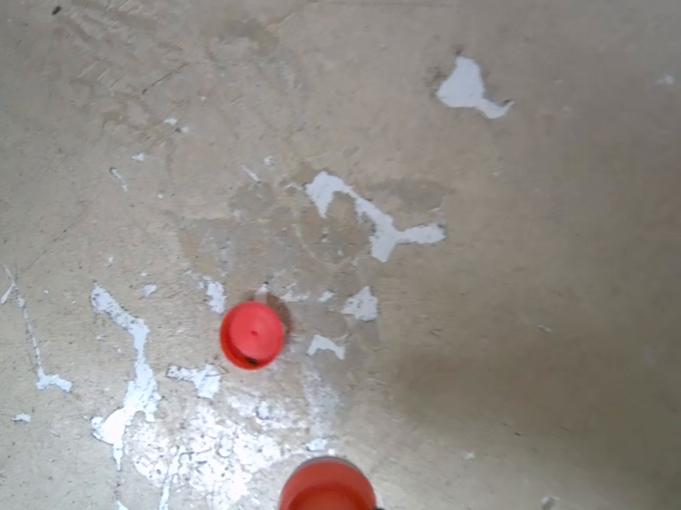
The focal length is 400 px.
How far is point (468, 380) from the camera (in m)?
0.170
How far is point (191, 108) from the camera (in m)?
0.173
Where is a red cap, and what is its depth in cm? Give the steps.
Position in the image: (251, 336)
Opposite edges: (220, 335), (283, 335)
Size in the image = 283 - 220 = 63 px
Physical size ~ 2.7 cm
Depth = focal length * physical size / size in the image = 400 * 2.7 / 63 = 17.1 cm
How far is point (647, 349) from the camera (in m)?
0.168
